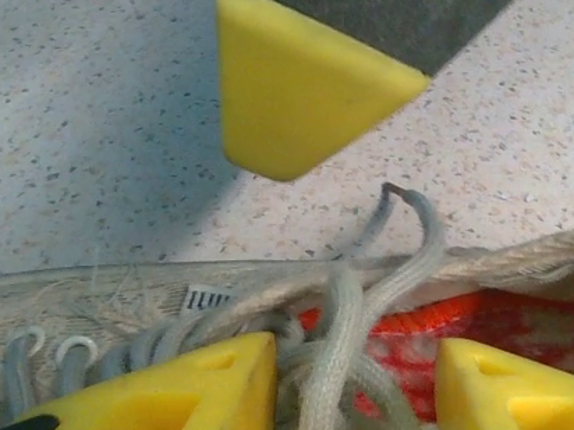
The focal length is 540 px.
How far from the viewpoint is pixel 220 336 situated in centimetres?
11.6

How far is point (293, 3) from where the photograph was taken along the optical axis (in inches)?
3.01

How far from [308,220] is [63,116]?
0.398ft

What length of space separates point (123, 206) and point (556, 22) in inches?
8.89

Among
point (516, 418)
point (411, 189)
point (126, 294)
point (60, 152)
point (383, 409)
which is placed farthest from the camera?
point (60, 152)

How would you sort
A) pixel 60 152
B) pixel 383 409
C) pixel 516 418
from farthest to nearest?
pixel 60 152, pixel 383 409, pixel 516 418

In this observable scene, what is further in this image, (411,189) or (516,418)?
(411,189)

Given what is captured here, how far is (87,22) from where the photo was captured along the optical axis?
27.9 centimetres

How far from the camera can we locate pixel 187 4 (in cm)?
28.3

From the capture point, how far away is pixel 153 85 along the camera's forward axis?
25.2 centimetres

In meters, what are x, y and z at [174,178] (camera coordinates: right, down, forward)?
(-0.044, -0.015, 0.222)

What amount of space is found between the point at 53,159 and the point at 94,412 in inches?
7.22

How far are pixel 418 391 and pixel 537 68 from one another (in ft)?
0.584

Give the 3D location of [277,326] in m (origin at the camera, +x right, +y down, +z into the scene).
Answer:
(-0.002, 0.023, 0.115)

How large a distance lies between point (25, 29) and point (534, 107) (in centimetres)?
25.0

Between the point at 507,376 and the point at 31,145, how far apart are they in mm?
219

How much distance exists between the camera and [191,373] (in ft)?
0.263

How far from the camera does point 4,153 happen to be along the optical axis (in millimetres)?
236

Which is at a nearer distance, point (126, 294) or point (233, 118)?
point (233, 118)

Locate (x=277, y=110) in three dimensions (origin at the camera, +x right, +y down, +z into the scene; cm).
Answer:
(-0.1, -1.8, 9.1)

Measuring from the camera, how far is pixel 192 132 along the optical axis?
235 mm

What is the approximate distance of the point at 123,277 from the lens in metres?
0.152

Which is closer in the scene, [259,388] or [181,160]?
[259,388]
